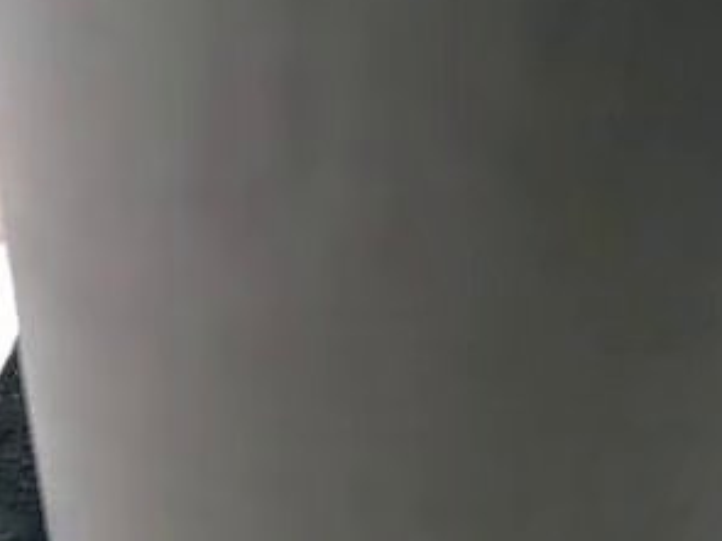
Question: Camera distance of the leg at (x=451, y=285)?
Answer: 4.7 centimeters

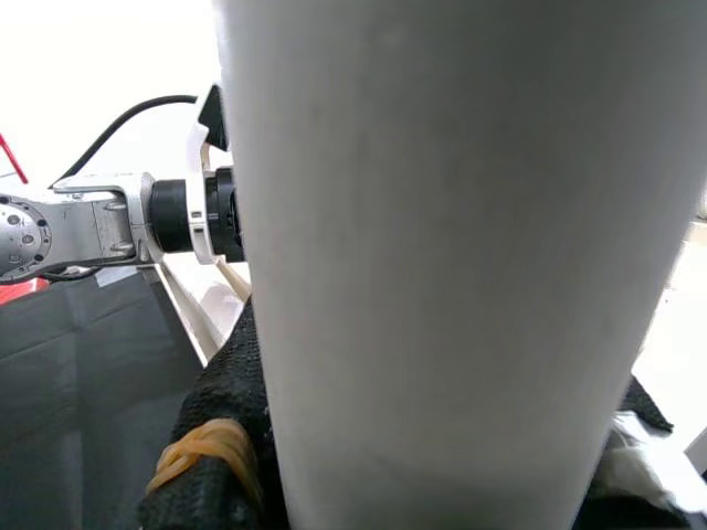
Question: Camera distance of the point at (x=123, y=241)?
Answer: 26.3 centimeters

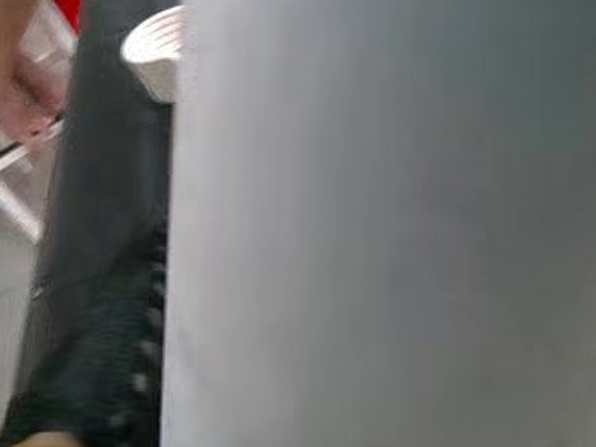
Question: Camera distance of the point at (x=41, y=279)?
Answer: 31.6 centimeters

